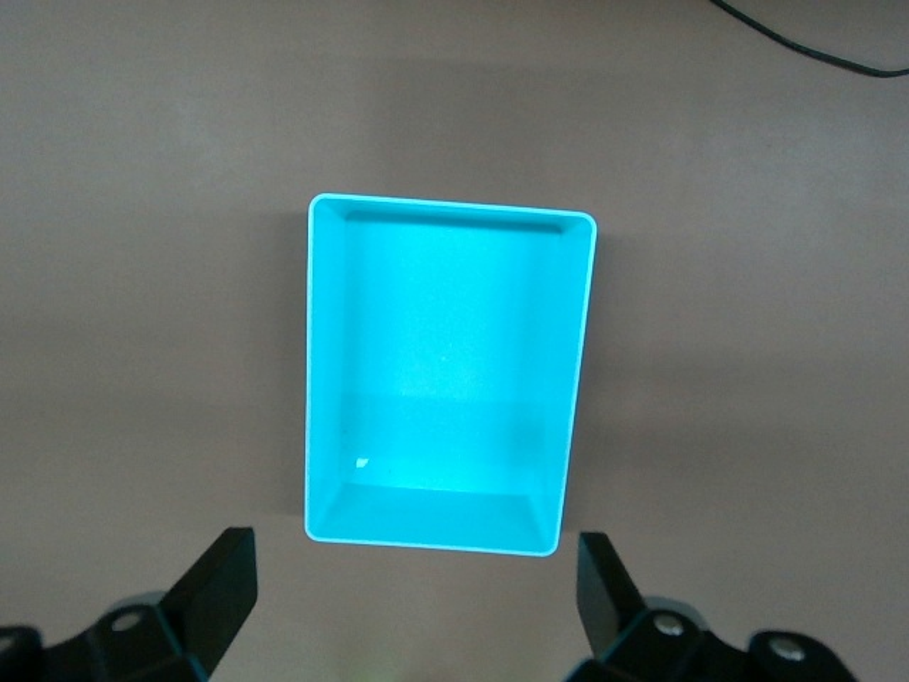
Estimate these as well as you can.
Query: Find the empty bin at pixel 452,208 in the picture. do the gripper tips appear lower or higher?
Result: The gripper tips are lower in the picture.
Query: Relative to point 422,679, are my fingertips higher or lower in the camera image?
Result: The fingertips are higher in the camera image.
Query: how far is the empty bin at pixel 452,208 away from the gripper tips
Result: The fingertips are 14.2 in from the empty bin at pixel 452,208.
